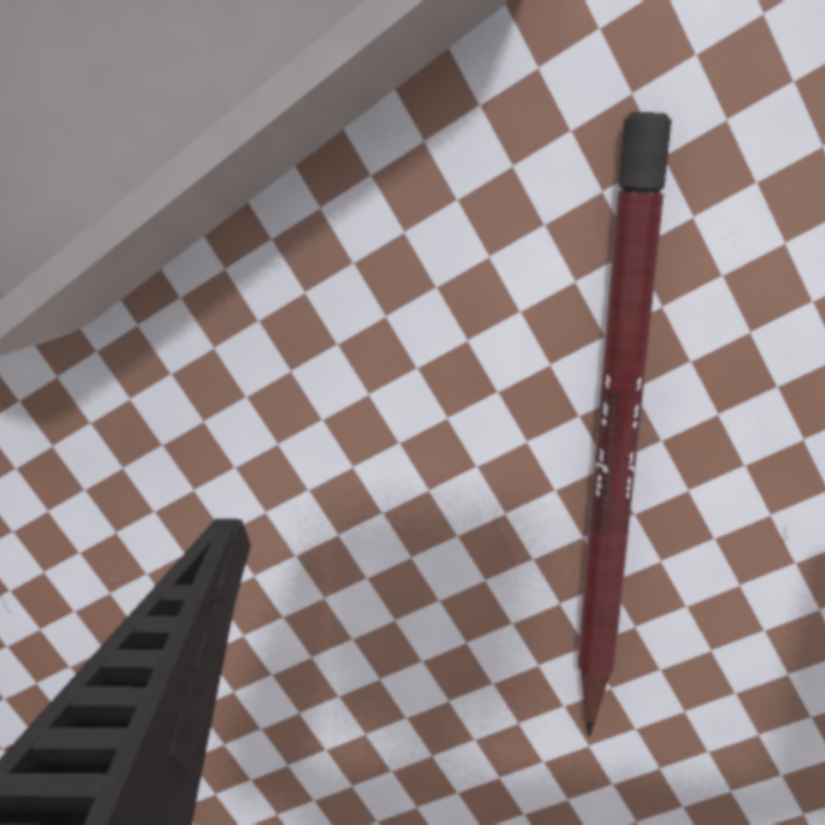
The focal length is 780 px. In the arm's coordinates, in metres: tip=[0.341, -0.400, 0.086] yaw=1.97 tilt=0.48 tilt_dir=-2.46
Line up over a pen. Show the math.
Pen: pixel (621, 394)
Going straight down, the gripper lands at: (615, 428)
Gap right in the picture ≈ 0.000 m
Gap up in the picture ≈ 0.006 m
Picture right, in the arm's axes = (cos(yaw), sin(yaw)) = (cos(1.97), sin(1.97)) = (-0.389, 0.921)
Picture up, in the arm's axes = (-sin(yaw), cos(yaw)) = (-0.921, -0.389)
Move = gap right × picture right + gap up × picture up = 0.000 × (-0.389, 0.921) + 0.006 × (-0.921, -0.389) = (-0.006, -0.002) m
Target = tip + move = (0.341, -0.400) + (-0.006, -0.002) = (0.335, -0.402) m
Length of the move = √((-0.006)² + (-0.002)²) = 0.006 m
Lined up before moving (within 0.02 m)? 0.006 < 0.02, so yes
